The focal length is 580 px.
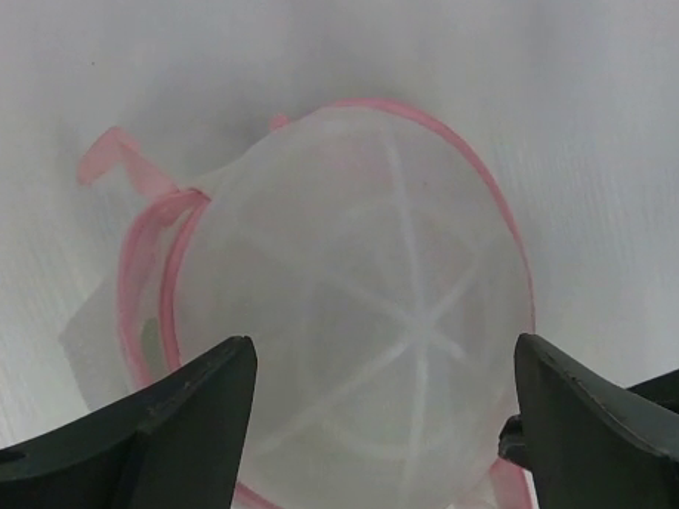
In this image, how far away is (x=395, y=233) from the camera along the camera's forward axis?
198 mm

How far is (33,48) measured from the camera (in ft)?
0.76

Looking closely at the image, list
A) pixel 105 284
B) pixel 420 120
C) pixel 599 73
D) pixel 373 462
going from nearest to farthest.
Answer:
pixel 373 462 → pixel 105 284 → pixel 420 120 → pixel 599 73

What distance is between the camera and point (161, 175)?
0.814ft

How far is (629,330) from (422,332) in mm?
184

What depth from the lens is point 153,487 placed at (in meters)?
0.09

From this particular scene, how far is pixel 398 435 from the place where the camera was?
19.6 centimetres

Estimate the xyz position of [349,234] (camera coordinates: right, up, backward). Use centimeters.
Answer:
(0.4, 0.7, -19.3)

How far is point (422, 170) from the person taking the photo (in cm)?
20.9

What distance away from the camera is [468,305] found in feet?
0.69

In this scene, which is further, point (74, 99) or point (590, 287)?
point (590, 287)

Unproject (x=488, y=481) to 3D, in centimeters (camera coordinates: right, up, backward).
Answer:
(6.0, -9.2, -22.6)

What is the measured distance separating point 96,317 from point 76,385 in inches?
1.20

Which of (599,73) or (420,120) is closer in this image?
(420,120)

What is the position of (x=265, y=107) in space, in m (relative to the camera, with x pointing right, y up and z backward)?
(-0.032, 0.064, -0.255)

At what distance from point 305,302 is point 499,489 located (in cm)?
11.7

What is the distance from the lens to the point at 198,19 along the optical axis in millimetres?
245

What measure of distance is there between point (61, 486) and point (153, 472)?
2.5 centimetres

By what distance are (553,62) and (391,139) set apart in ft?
0.44

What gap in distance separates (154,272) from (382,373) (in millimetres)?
110

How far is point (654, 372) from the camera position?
12.93 inches

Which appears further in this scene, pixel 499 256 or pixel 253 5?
pixel 253 5

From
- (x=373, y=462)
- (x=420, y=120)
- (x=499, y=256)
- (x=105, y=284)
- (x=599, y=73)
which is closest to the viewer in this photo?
(x=373, y=462)
